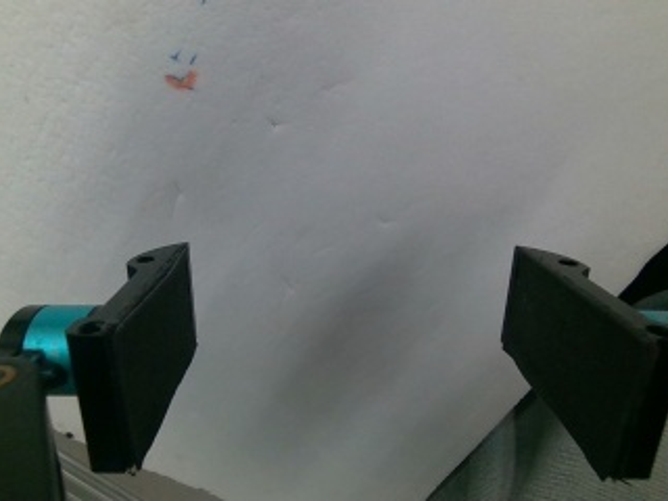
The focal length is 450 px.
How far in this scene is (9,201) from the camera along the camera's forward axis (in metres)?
0.146

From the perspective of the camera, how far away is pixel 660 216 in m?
0.145

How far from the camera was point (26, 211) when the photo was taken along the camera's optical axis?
0.482 feet

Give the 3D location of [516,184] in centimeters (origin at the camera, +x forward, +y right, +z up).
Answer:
(14.3, 5.6, 2.0)

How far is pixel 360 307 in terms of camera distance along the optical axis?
0.507 feet

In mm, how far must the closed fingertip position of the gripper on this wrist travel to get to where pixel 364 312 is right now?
44

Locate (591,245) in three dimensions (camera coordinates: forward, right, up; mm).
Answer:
(148, 81, 2)

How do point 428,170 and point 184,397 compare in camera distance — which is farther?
point 184,397

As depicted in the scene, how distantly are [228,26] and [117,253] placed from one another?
0.269 feet

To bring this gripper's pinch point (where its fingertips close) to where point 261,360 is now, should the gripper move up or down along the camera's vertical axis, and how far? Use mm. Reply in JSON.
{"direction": "down", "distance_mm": 32}

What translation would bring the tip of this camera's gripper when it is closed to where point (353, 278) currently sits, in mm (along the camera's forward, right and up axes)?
(38, 4, -2)

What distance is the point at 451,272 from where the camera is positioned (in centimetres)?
15.1

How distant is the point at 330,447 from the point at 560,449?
3.12 inches

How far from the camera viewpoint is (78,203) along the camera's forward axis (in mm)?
146

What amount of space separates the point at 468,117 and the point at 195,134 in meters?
0.084

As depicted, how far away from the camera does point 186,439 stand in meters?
0.170

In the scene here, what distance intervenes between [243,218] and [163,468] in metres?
0.107

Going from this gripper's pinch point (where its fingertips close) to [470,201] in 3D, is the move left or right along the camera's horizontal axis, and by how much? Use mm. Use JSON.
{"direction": "right", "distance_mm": 40}

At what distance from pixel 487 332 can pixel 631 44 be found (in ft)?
0.311

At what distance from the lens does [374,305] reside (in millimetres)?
154

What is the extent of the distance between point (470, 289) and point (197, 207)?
94mm

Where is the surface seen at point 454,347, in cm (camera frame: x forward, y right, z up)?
(15.8, 4.1, -3.3)

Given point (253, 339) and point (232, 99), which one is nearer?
point (232, 99)

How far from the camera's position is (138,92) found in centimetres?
13.7
